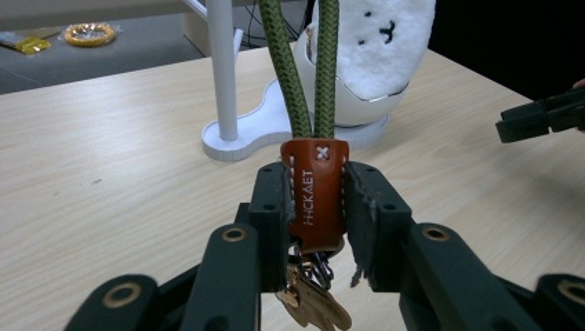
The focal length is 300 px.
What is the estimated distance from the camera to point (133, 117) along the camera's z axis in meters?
0.357

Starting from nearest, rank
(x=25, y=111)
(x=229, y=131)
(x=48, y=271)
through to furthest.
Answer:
(x=48, y=271) < (x=229, y=131) < (x=25, y=111)

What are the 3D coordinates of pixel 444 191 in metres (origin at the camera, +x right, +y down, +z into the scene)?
(0.164, 0.027, 0.322)

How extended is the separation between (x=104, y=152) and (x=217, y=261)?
1.022ft

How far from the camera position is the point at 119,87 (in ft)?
1.316

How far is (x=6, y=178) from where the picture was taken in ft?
0.907

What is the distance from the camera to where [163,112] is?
371 mm

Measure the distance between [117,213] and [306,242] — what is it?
8.98 inches

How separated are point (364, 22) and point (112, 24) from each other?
235.7cm

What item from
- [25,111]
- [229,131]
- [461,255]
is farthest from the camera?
[25,111]

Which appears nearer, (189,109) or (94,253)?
(94,253)

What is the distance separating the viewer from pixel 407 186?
0.321m

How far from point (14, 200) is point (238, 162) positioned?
198 mm

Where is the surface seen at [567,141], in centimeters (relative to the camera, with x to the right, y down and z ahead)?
(38.6, -3.4, 41.7)

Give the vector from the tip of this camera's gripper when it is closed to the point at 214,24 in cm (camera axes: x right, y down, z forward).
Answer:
(-7.3, -12.2, 12.7)

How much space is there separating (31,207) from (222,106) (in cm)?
18.8

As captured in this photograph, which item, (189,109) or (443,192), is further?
(189,109)

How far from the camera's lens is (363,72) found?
12.48 inches

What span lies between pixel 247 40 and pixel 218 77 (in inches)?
74.93

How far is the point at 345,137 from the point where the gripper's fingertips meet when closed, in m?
0.243

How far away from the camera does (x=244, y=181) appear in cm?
30.3

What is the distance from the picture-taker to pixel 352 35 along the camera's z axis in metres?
0.305

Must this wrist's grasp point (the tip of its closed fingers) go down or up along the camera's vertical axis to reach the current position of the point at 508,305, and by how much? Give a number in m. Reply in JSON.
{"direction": "down", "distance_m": 0.016}

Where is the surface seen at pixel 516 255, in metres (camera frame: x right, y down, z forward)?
(0.206, 0.083, 0.273)

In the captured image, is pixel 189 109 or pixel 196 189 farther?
pixel 189 109

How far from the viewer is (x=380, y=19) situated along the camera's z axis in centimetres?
30.4

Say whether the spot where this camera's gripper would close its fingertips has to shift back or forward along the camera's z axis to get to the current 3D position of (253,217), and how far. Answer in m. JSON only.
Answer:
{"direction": "back", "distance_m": 0.038}
